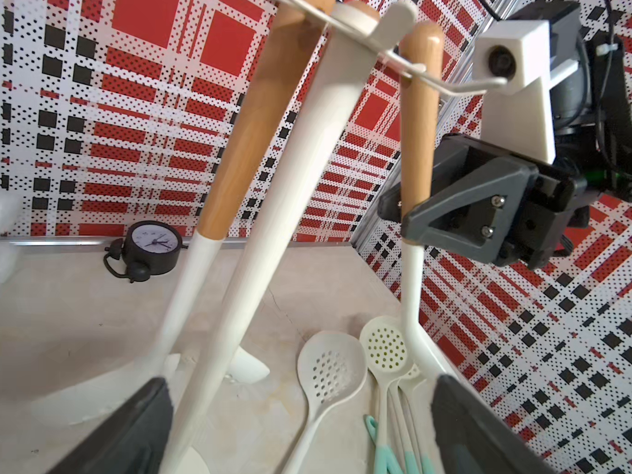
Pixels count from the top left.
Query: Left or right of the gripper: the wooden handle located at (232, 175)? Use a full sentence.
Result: Relative to the gripper, the wooden handle located at (232, 175) is on the left.
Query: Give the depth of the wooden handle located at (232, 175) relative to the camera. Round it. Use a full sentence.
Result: The camera is separated from the wooden handle located at (232, 175) by 6in.
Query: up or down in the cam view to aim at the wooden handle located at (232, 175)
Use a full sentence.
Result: Per the wrist feed, pointing the jaws at the wooden handle located at (232, 175) needs a move up.
